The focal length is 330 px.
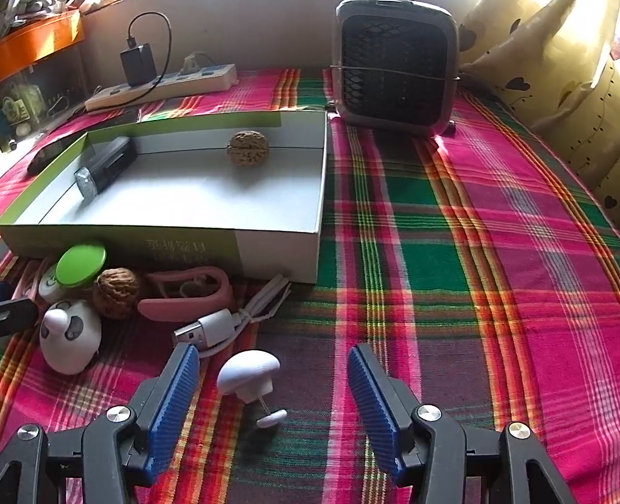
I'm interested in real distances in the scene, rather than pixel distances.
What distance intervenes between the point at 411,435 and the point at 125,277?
0.444ft

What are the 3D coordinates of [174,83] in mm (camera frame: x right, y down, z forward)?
(-190, -250, 399)

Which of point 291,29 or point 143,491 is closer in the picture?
point 143,491

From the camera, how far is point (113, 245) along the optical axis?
155mm

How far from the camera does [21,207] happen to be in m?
0.185

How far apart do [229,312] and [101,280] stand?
0.210 ft

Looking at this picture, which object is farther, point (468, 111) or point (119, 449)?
point (468, 111)

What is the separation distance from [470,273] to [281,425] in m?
0.131

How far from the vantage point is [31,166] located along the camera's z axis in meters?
0.277

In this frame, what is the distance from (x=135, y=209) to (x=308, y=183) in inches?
5.05

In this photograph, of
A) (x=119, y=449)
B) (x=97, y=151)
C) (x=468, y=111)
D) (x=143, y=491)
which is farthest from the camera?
(x=468, y=111)

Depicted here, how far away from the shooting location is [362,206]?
8.45 inches

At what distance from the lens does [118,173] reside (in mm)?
244

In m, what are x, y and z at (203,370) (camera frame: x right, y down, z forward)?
(-0.047, 0.053, 0.133)

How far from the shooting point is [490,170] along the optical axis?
0.851 feet

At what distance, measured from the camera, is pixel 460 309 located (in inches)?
6.14

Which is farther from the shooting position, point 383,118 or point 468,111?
point 468,111

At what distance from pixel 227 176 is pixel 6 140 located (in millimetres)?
552

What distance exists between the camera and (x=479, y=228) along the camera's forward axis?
7.87 inches

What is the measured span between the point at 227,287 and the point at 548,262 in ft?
0.676

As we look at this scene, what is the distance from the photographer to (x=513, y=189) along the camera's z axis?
0.239 meters

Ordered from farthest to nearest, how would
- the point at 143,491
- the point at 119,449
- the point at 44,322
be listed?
the point at 44,322, the point at 143,491, the point at 119,449

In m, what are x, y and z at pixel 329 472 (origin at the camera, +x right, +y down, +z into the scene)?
(0.010, 0.083, 0.103)
